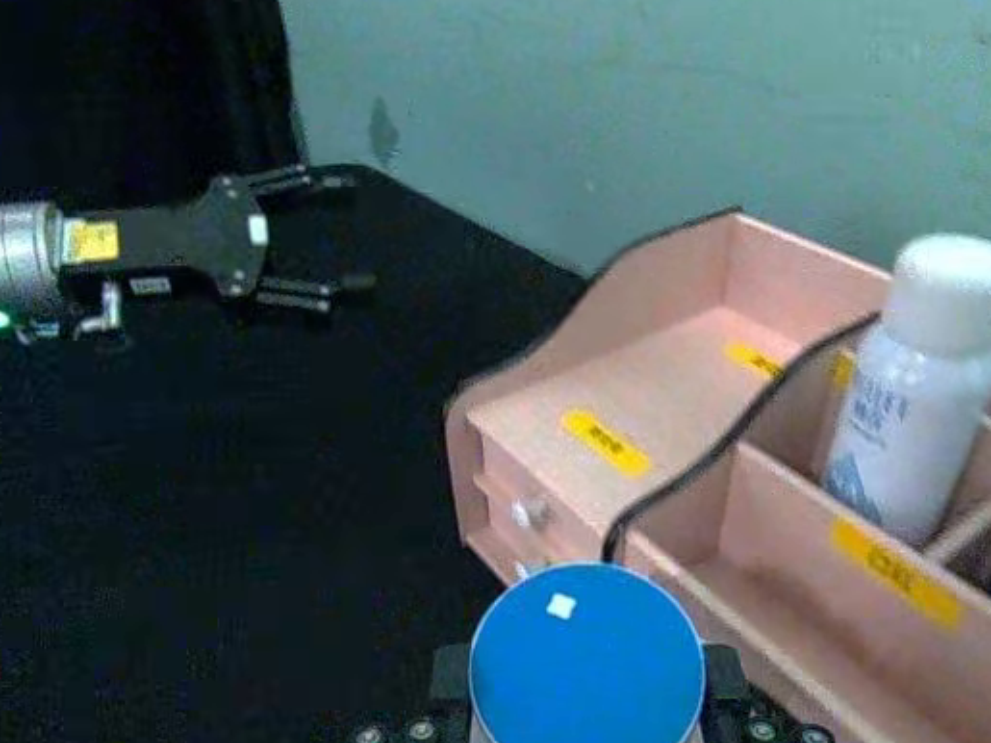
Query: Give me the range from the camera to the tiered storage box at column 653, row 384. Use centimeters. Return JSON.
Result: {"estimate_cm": 37.0}
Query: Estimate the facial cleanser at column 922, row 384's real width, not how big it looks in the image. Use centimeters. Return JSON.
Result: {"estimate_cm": 4.4}
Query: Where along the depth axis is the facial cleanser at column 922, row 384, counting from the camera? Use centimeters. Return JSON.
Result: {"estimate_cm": 23.9}
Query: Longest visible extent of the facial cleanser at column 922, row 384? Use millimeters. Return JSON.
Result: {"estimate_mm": 100}
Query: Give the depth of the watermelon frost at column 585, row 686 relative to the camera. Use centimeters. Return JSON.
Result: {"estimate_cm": 14.6}
